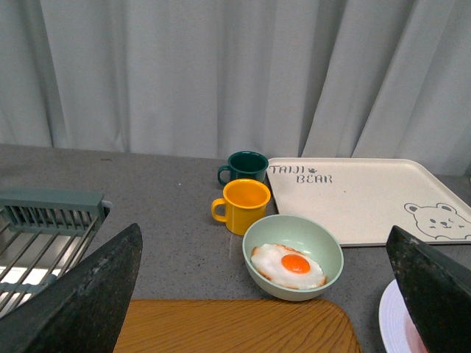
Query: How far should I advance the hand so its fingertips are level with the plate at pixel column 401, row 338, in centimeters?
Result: 11.7cm.
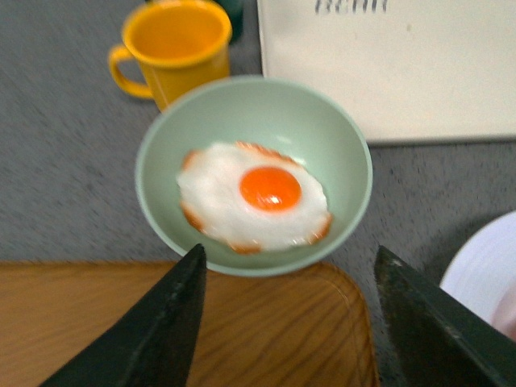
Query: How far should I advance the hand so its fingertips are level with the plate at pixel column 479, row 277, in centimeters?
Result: 5.7cm.
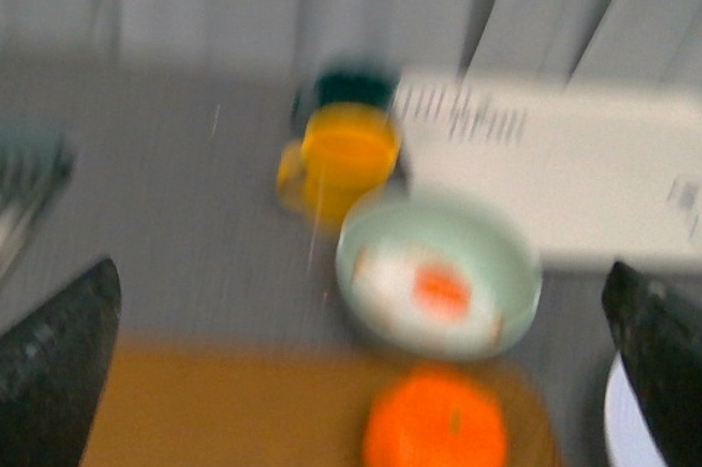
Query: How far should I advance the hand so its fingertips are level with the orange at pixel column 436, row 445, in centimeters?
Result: 9.4cm.
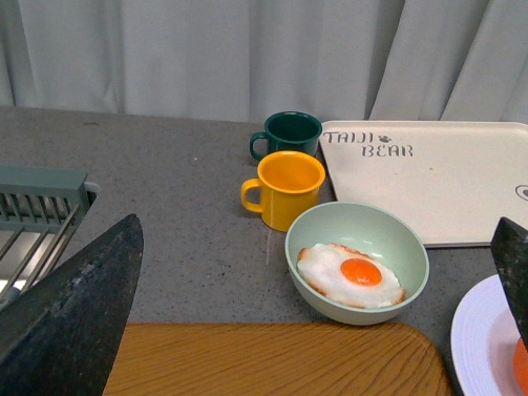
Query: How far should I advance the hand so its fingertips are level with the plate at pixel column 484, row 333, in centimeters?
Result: 15.6cm.
